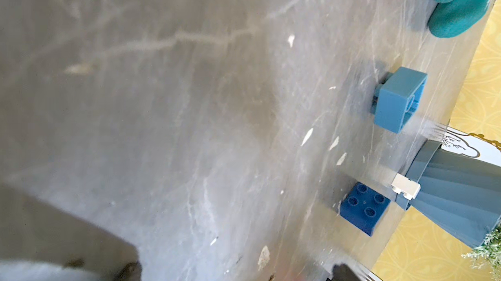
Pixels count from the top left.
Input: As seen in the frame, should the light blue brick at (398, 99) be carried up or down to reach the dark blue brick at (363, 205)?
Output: down
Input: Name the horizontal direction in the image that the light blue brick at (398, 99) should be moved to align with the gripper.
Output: left
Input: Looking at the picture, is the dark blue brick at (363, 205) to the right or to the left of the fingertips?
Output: right
